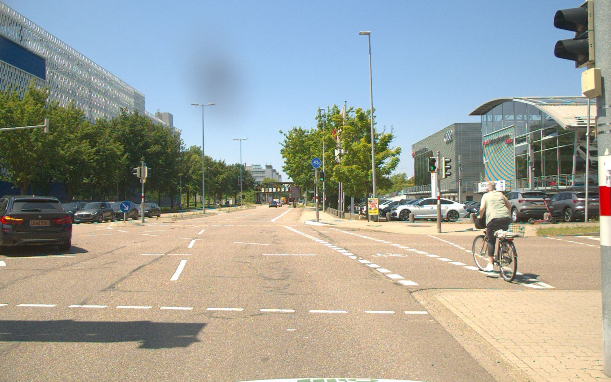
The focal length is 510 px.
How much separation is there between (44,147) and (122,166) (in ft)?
56.0

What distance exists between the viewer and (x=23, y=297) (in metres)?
7.54

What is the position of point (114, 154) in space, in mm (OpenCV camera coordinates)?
(-24982, -4017, 65467)

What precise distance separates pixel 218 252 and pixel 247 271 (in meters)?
3.55

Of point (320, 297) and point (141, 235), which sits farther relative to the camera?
point (141, 235)

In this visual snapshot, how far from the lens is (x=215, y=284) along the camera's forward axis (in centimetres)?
880

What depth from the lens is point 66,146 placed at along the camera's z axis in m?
51.7

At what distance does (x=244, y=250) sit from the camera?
1415 centimetres

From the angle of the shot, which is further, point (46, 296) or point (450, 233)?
point (450, 233)

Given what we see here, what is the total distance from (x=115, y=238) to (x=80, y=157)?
42.2 metres

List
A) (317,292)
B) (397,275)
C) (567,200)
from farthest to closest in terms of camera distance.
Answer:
1. (567,200)
2. (397,275)
3. (317,292)

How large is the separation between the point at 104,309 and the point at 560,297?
6.51 metres

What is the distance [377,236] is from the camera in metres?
18.8

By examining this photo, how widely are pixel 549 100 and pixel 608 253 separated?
38.9 metres

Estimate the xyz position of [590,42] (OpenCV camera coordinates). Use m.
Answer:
(2.48, -1.23, 4.56)

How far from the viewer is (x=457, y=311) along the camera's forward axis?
679cm

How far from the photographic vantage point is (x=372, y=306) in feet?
23.0

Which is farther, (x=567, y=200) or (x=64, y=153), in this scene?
(x=64, y=153)

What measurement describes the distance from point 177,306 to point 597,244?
13.1 m

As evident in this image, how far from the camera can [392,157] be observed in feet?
101

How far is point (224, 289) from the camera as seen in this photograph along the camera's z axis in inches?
326

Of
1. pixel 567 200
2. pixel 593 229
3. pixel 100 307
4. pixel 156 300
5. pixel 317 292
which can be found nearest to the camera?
pixel 100 307

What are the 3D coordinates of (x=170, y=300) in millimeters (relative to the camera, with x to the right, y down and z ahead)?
(-2023, 1545, 7410)
